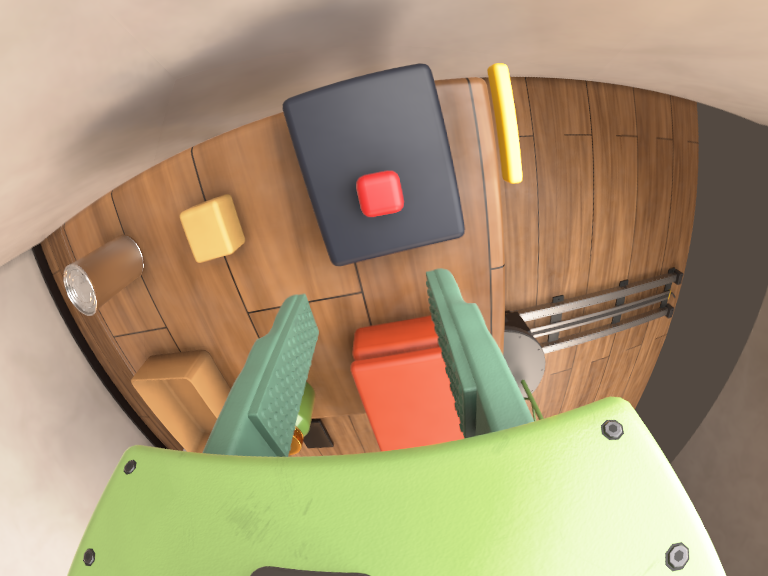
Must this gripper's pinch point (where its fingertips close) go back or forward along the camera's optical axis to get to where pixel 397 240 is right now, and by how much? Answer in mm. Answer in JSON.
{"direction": "forward", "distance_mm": 104}

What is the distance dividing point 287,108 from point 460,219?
0.164m

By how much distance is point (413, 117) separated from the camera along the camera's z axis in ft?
0.674

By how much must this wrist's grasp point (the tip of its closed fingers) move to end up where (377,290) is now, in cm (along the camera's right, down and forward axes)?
(0.0, 0.0, 18.2)

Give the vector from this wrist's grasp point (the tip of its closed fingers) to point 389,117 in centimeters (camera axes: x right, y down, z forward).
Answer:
(1.1, -13.0, 5.9)

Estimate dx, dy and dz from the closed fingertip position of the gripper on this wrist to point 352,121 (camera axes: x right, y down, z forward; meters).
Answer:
(-0.017, -0.127, 0.060)

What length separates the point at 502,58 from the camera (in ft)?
1.903

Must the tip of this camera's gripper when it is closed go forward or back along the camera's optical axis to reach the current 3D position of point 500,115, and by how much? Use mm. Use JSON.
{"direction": "forward", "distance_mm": 35}

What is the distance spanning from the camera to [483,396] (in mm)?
65

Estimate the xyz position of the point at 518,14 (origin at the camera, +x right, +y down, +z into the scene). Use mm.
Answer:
(199, -406, 297)

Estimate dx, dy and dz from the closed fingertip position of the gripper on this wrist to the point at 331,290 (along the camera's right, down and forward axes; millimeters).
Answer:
(-49, 0, 181)

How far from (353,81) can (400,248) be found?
0.140 m

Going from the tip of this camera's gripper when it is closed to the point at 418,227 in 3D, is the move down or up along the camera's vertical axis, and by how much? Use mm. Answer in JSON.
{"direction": "up", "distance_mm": 52}

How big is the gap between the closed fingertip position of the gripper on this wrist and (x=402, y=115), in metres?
0.145

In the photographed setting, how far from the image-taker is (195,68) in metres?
0.293

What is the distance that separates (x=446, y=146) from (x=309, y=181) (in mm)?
110

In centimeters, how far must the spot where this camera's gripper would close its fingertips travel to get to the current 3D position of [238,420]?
8.8

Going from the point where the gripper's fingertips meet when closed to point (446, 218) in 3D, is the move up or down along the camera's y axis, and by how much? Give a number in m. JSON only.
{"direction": "up", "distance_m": 0.059}

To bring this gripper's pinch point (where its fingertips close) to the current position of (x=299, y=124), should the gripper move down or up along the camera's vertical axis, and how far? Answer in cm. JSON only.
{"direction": "up", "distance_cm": 12.7}

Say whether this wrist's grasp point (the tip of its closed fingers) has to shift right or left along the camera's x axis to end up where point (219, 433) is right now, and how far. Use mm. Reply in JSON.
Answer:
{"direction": "left", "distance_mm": 36}
